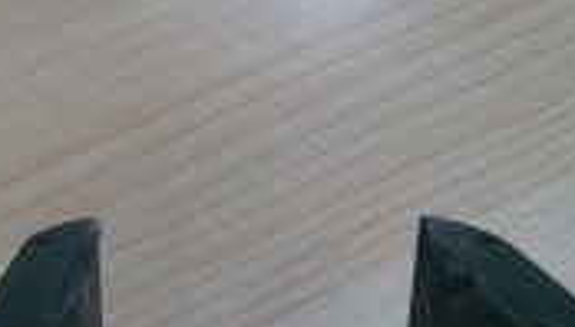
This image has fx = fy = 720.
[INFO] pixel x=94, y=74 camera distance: 8.6 in
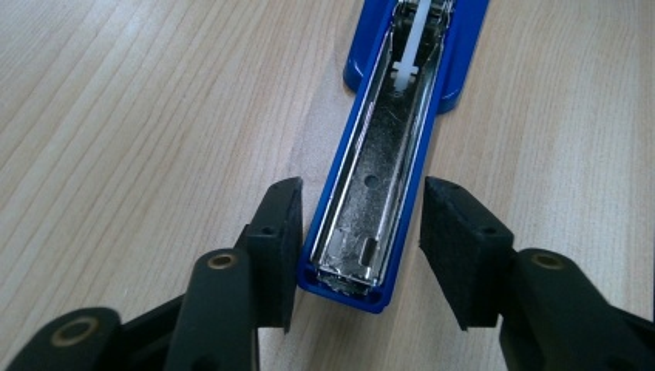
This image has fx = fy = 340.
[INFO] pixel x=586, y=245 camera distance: 4.8 in
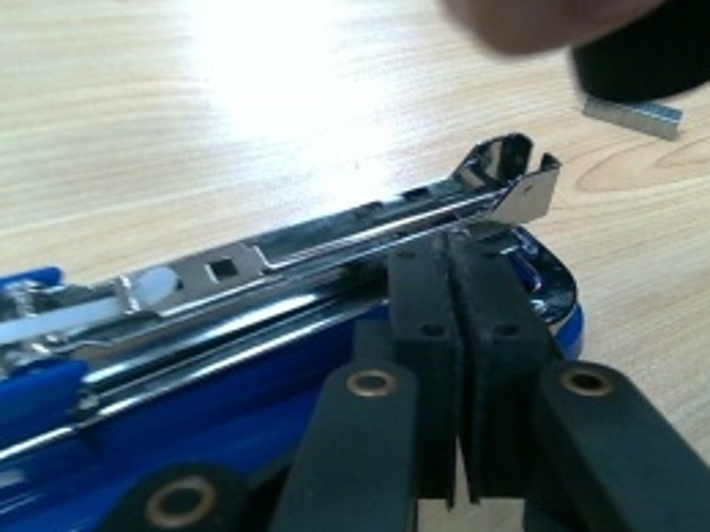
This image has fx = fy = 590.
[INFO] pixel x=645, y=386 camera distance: 5.1 in
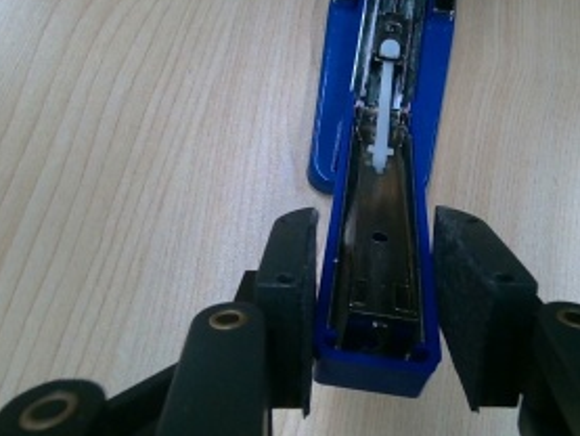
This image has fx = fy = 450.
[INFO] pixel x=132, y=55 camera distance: 8.3 in
